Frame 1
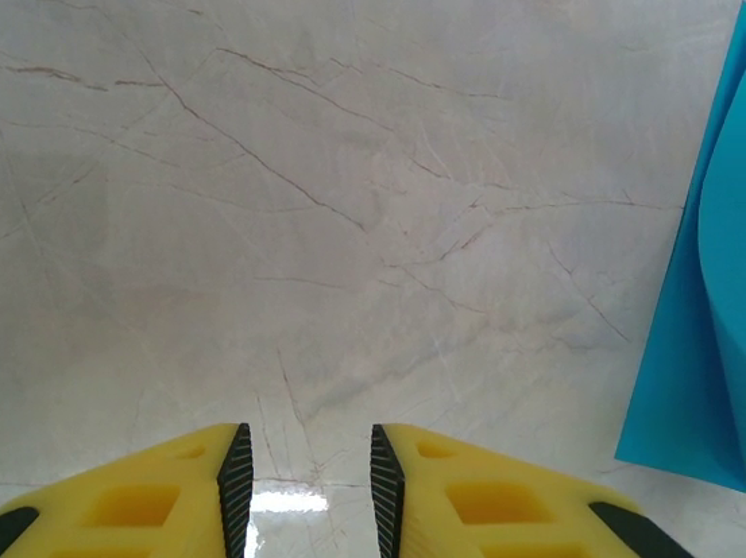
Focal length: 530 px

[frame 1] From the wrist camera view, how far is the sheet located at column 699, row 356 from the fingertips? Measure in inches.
roughly 7.8 in
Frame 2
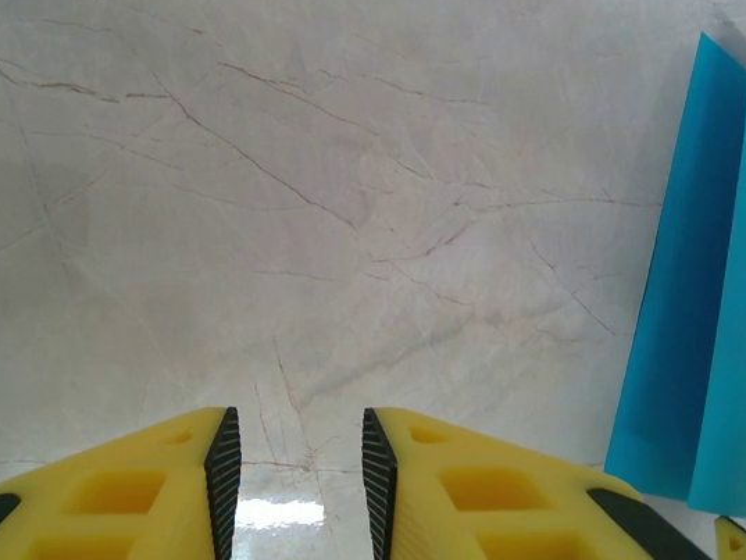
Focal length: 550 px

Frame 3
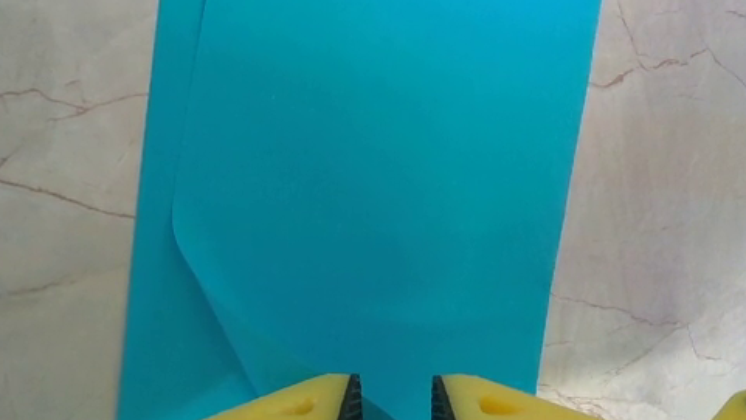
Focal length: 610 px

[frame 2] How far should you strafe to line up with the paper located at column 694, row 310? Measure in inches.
6.5 in right
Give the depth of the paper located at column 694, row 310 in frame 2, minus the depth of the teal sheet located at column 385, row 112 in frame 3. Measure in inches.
4.4 in
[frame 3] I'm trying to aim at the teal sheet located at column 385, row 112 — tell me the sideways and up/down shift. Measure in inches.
0.1 in left; 1.3 in up
